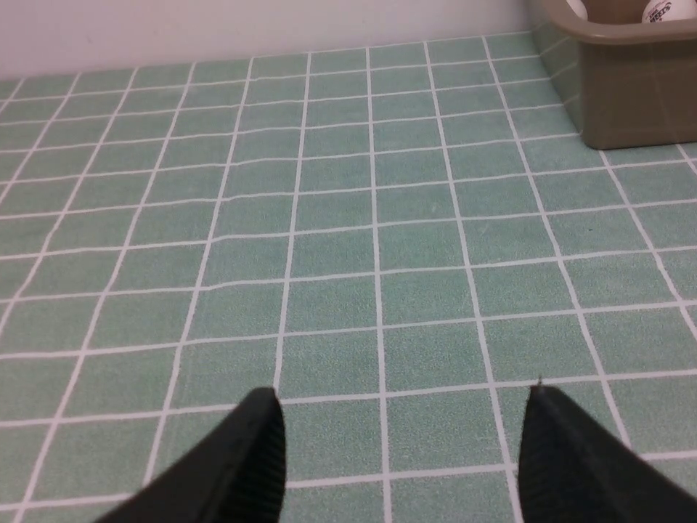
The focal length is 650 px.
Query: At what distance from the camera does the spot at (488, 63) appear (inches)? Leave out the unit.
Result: 20.2
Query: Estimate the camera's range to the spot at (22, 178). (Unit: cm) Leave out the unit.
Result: 45.3
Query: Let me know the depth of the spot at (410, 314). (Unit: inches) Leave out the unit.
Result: 12.6
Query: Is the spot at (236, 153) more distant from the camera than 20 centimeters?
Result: yes
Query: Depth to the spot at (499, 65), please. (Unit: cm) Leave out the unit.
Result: 50.9
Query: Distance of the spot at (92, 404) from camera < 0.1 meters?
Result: no
